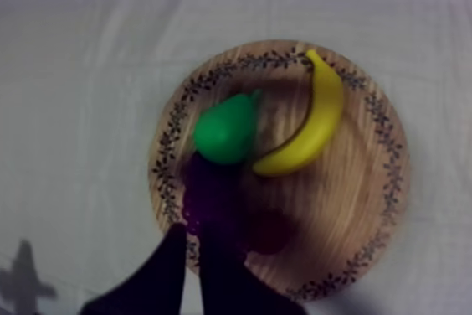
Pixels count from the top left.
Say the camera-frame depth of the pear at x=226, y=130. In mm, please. The distance between the lens and the pear at x=226, y=130 is 336 mm.
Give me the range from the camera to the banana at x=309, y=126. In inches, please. Relative to the camera, the banana at x=309, y=126 sits at a depth of 12.7 in.
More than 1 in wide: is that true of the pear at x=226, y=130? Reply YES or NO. YES
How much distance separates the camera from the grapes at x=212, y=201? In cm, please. Looking through the camera, the grapes at x=212, y=201 is about 33.8 cm away.
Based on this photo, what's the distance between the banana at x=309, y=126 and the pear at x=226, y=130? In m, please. The distance separating the banana at x=309, y=126 and the pear at x=226, y=130 is roughly 0.086 m.
